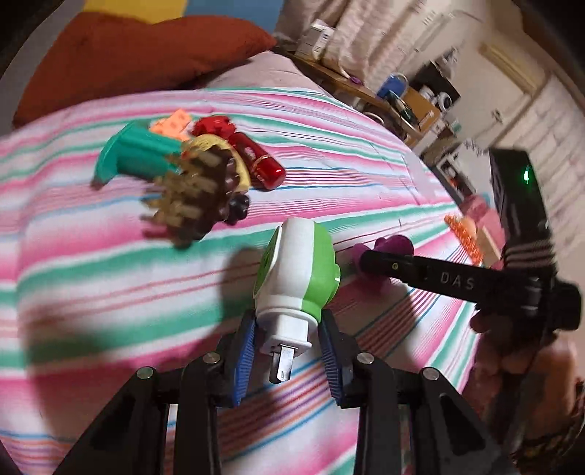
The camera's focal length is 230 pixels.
The photo places the spot at pixel 138,342 at a depth of 9.5 cm.
From where the picture was taken, the spot at pixel 172,368 is about 9.7 cm away.
The range from the camera to the spot at pixel 388,146 is 47.1 cm.
Relative to the camera, the spot at pixel 180,212 sits at a depth of 11.3 cm.
In camera coordinates, the spot at pixel 234,66 has a depth of 38.3 cm.
